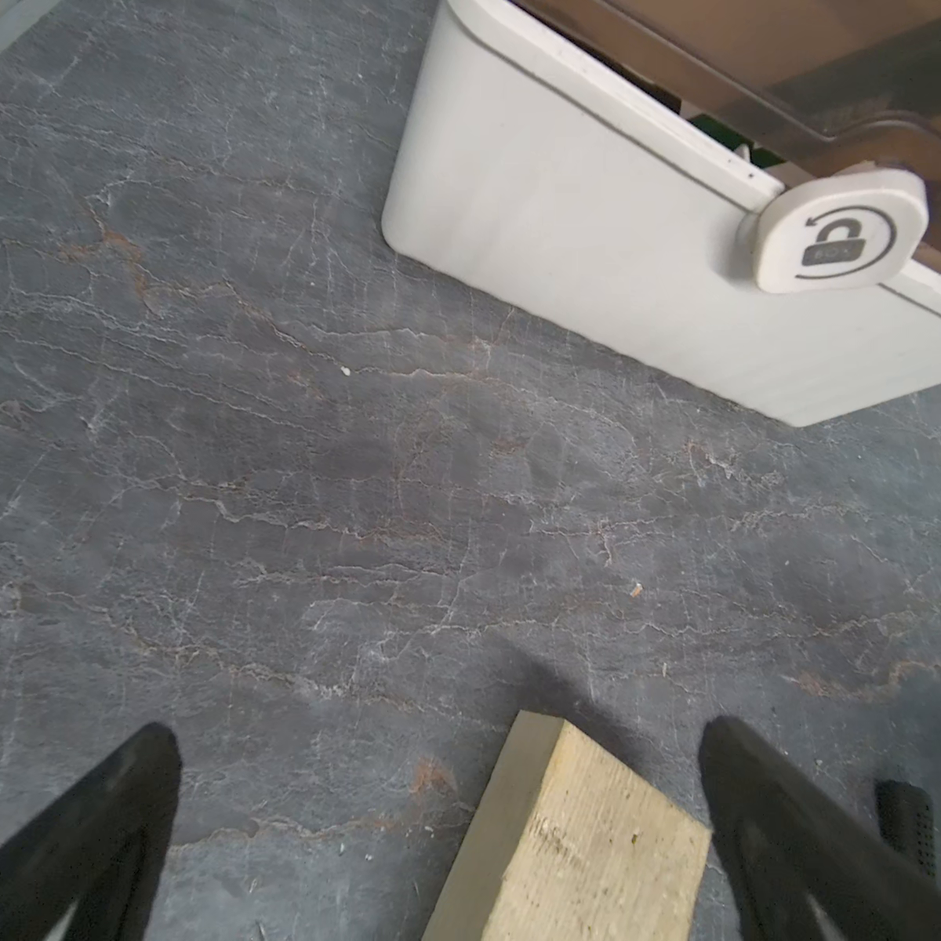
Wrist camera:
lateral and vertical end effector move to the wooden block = 5 centimeters right, 12 centimeters down
